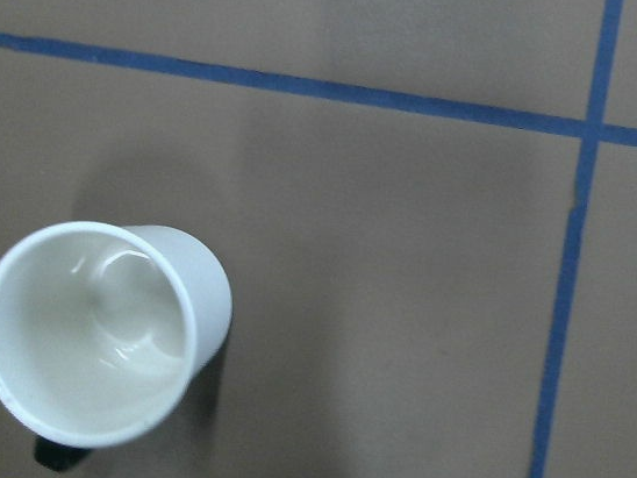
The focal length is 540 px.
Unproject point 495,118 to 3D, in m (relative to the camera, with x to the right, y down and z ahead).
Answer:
(0.101, -0.069, 0.300)

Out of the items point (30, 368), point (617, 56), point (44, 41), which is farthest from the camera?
point (44, 41)

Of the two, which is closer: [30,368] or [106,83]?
[30,368]

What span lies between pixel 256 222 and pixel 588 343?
0.204m

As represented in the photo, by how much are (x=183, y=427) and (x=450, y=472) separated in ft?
0.523

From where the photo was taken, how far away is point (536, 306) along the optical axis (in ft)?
1.001

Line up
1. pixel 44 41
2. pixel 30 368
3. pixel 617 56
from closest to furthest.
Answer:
pixel 30 368 → pixel 617 56 → pixel 44 41

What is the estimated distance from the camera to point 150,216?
317 mm

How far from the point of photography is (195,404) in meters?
0.323

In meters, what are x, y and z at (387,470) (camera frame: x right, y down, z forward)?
(0.041, 0.136, 0.317)

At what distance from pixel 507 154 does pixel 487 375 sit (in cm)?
12.8

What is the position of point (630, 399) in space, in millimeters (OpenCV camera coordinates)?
(180, 93, 305)

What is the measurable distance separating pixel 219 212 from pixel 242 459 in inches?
5.78

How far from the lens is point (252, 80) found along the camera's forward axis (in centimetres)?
30.8

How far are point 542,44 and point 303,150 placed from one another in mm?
147

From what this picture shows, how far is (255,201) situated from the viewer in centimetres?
31.2

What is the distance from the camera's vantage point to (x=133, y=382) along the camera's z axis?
298 millimetres

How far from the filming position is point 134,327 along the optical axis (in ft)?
1.041

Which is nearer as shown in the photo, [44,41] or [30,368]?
[30,368]

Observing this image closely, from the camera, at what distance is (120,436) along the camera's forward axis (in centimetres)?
24.0

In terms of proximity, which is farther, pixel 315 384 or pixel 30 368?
pixel 315 384

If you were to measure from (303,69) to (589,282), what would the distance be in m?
0.204

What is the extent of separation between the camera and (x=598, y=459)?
308 millimetres
